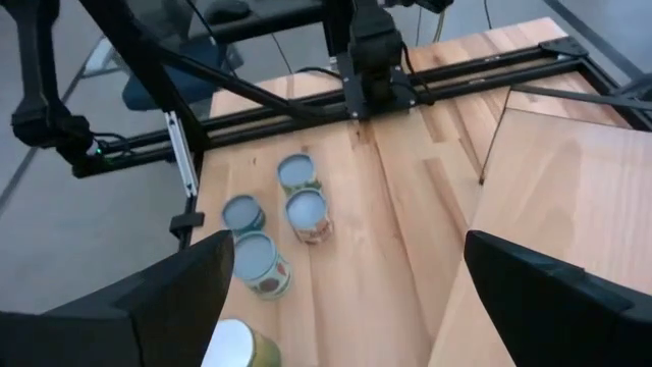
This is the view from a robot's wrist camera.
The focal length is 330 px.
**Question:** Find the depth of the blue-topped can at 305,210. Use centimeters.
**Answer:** About 47.3 centimeters.

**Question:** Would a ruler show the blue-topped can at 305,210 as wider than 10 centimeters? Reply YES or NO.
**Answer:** NO

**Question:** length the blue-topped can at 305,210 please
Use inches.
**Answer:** It comes to about 3.2 inches.

